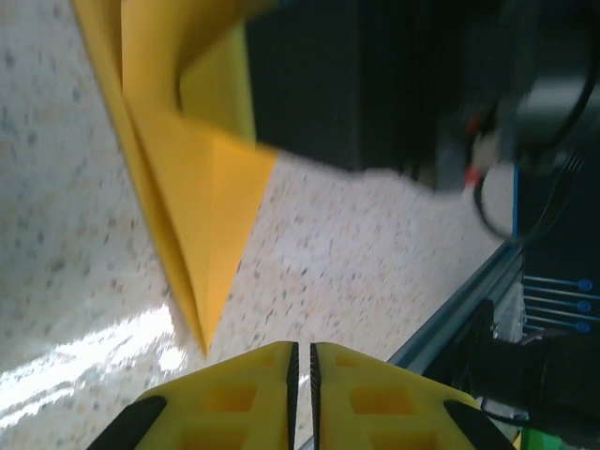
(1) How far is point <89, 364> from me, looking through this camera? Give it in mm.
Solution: 118
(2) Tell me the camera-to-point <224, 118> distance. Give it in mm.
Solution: 114
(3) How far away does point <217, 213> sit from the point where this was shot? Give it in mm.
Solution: 152
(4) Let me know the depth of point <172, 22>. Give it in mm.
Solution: 131
